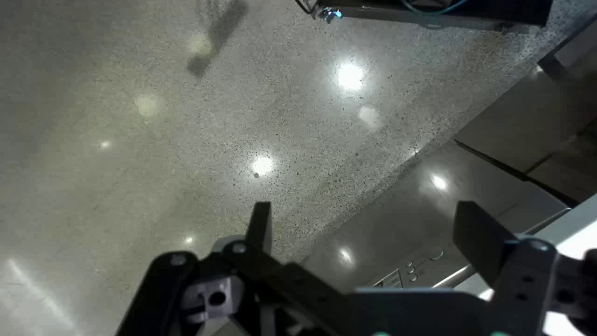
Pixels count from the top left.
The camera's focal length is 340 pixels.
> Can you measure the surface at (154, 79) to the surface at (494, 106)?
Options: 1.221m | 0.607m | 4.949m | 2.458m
1.221m
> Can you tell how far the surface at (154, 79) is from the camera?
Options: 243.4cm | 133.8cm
133.8cm
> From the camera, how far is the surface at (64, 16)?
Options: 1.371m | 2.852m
1.371m
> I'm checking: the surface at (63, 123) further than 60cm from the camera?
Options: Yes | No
Yes
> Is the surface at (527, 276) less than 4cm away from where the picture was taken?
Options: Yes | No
No
